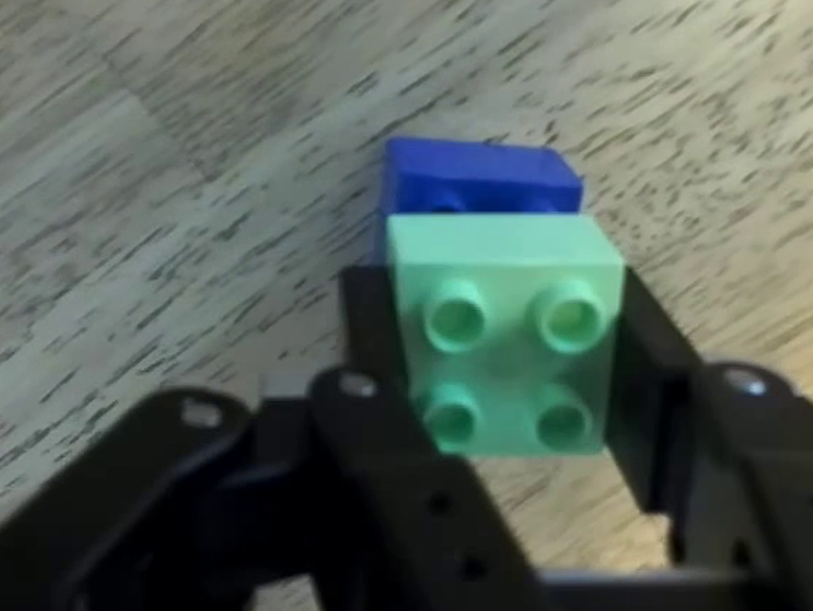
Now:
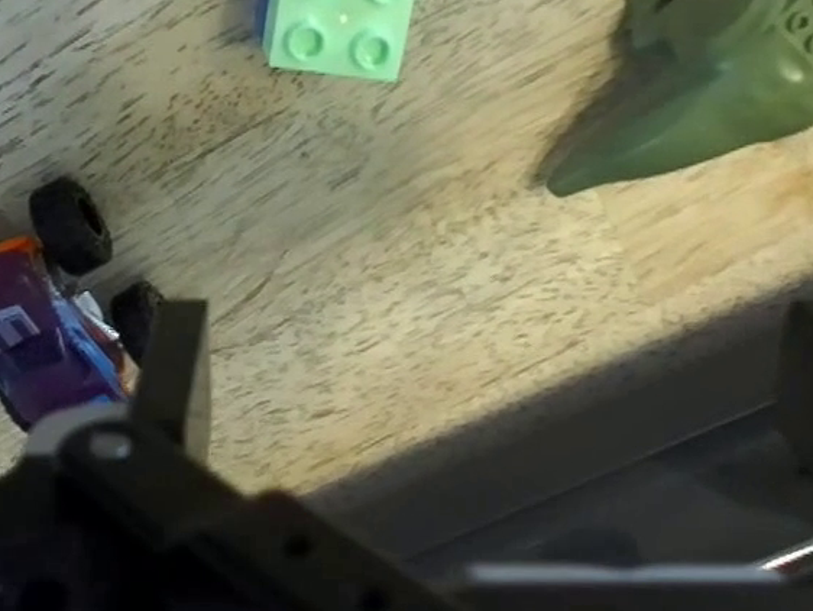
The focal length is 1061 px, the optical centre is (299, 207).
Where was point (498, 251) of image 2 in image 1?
hidden
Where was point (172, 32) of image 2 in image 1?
[268, 335]
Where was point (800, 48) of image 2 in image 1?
out of view
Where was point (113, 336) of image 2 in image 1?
out of view
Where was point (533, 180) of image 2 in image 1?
hidden
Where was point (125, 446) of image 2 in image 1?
on the gripper
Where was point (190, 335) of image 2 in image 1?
on the gripper
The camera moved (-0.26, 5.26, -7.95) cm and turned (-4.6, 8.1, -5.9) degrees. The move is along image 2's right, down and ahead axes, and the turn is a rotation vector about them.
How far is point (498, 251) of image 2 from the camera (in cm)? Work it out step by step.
In image 1: hidden, so can't triangulate
Estimated depth ≈ 32.4 cm
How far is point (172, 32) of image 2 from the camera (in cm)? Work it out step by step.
In image 1: (268, 335)
Lens distortion: small
With the camera's turn undone = (268, 335) rotated by (4.6, -8.1, 5.9) degrees = (108, 239)
Disparity in y = 239 - 32 = 207 px
Pixels from centre = 239 - 207 = 32 px
Depth = (focal length × move down - pixels from centre × move ahead) / disparity = (1061 × 5.26 - 32 × (-7.95)) / 207 = (5580.86 - (-254.4)) / 207 = 5835.26 / 207 = 28.2 cm
